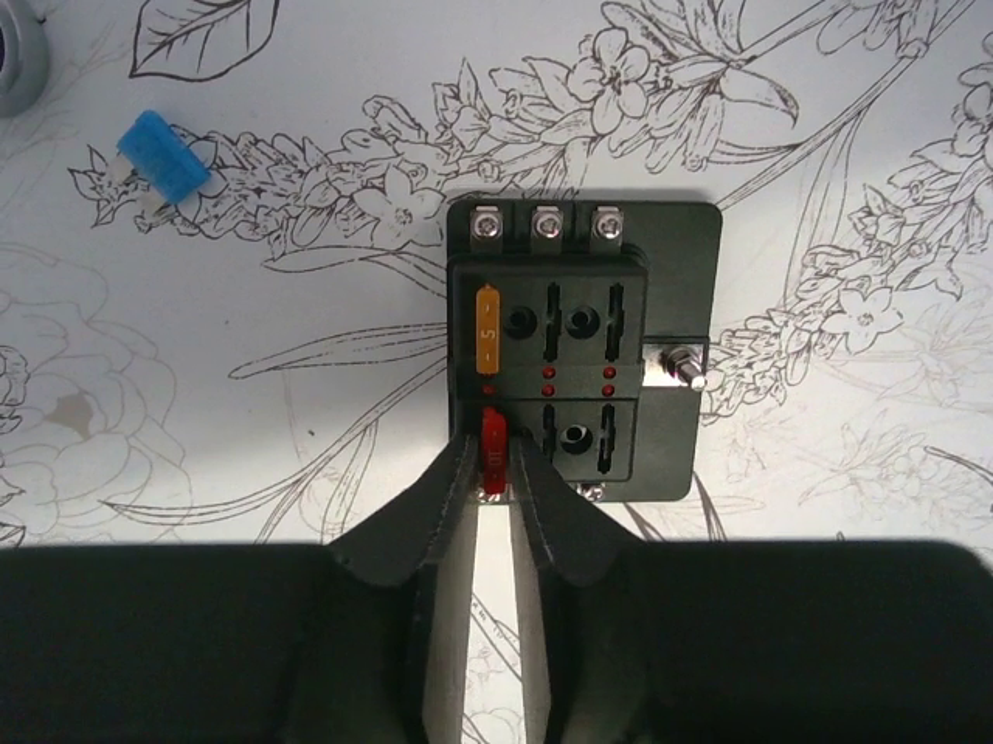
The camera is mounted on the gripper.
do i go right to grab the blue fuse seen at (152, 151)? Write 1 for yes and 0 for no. 0
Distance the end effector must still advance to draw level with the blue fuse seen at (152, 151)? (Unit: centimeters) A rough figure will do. roughly 5 cm
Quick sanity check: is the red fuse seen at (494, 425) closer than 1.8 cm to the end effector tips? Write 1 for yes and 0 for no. 1
